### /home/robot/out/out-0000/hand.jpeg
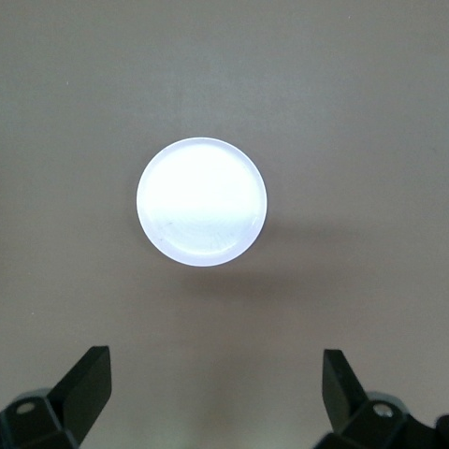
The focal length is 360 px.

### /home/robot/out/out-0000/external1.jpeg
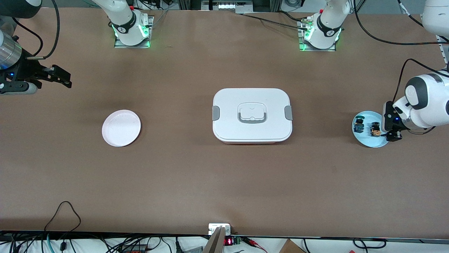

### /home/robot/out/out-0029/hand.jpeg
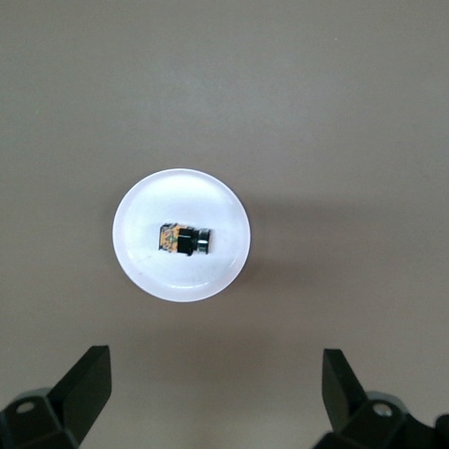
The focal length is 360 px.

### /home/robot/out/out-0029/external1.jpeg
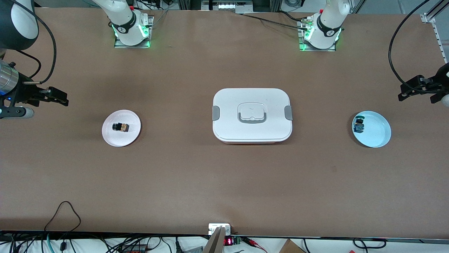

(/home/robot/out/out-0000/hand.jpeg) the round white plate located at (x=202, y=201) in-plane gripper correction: Left by 4.5 centimetres and up by 5.3 centimetres
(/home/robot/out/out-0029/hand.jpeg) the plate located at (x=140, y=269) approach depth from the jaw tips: 34.3 centimetres
